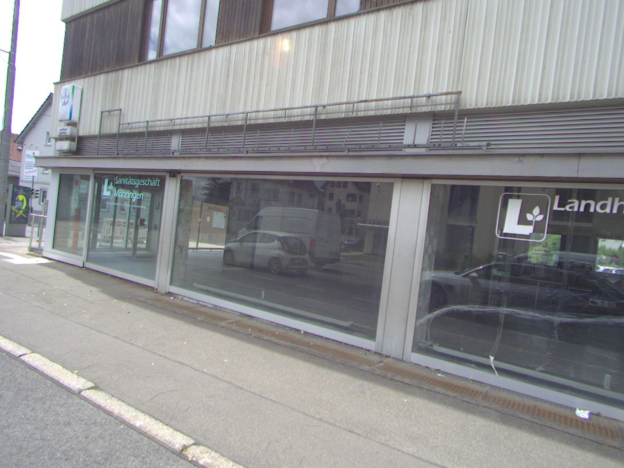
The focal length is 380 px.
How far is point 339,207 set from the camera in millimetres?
11725

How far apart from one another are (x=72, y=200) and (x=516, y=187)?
10.1 m

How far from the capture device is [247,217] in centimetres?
1262

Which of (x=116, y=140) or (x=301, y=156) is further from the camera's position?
(x=116, y=140)

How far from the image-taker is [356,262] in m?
11.5

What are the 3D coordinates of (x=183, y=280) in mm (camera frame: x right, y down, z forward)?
(-2590, 915, 7824)

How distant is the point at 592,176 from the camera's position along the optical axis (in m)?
3.66

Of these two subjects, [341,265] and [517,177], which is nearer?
[517,177]

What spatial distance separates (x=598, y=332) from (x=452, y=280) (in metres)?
6.77

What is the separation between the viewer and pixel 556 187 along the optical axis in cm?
419

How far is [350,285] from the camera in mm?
11295

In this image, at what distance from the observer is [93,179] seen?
30.4 ft

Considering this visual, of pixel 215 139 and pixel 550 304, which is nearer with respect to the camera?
pixel 215 139

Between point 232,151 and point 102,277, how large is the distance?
4.58 meters

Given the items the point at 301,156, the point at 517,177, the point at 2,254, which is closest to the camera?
the point at 517,177

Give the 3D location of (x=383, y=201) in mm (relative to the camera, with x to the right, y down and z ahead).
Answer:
(2104, -926, 11334)

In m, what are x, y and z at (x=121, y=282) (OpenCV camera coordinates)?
(-4.07, 1.00, 8.30)

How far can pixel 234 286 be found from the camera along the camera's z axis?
8.57 meters

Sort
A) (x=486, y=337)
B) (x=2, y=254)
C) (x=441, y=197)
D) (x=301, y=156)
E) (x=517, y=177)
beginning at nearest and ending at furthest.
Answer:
(x=517, y=177) → (x=441, y=197) → (x=301, y=156) → (x=486, y=337) → (x=2, y=254)

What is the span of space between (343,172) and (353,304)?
3663mm

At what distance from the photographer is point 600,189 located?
12.7 ft

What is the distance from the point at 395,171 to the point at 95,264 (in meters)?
7.59

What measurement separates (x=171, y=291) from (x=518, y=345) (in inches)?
242
